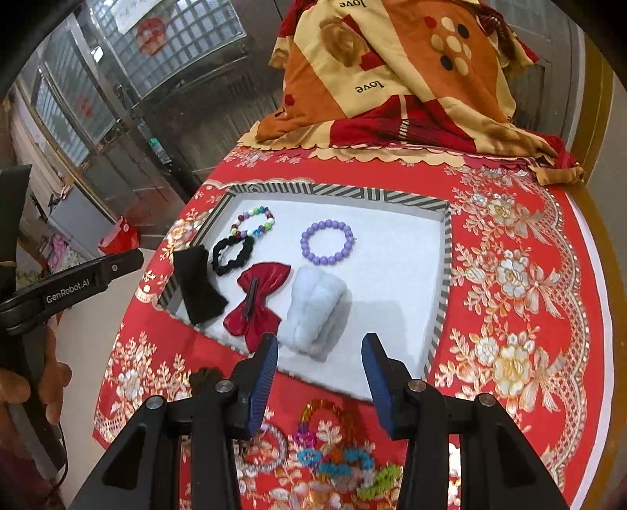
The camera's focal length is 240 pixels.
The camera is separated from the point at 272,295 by 27.9 centimeters.
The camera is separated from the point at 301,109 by 43.1 centimeters.
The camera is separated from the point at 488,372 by 17.8 centimeters.
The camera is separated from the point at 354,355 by 22.2 centimeters.
